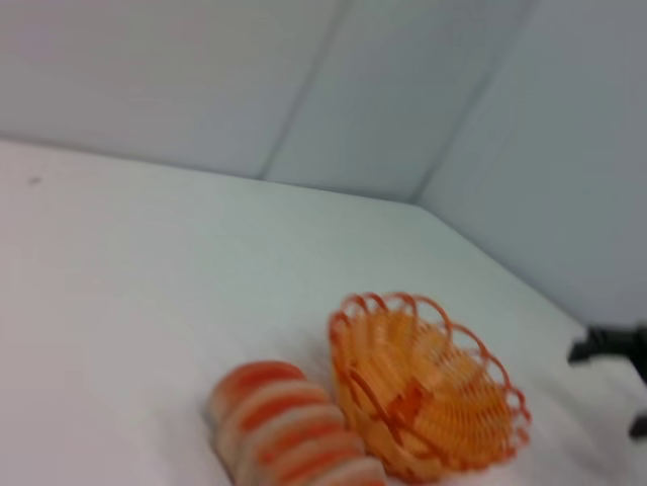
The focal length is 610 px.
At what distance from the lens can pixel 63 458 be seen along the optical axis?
0.221 meters

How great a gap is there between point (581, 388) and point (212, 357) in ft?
1.456

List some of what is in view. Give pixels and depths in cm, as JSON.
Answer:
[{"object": "basket", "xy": [425, 389], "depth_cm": 37.7}, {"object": "bread", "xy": [288, 430], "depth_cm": 24.3}]

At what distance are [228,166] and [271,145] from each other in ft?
0.177

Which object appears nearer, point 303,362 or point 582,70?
point 303,362

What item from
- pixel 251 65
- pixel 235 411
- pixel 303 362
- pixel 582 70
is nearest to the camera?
pixel 235 411

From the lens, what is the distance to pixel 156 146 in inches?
20.29

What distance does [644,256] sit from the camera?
0.794 m

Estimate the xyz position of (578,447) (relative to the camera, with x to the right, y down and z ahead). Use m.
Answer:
(0.207, 0.159, 0.492)

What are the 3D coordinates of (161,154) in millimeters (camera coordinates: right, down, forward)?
(-132, -78, 525)

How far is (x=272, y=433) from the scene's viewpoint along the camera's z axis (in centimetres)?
24.1

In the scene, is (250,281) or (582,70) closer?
(250,281)

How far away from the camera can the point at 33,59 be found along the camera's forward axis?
40.3 cm

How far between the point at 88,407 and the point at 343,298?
0.856 ft

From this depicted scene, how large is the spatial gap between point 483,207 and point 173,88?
55.2 cm

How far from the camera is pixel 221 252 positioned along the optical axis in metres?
0.436

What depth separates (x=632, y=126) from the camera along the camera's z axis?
2.630 feet

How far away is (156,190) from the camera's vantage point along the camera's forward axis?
1.530 feet
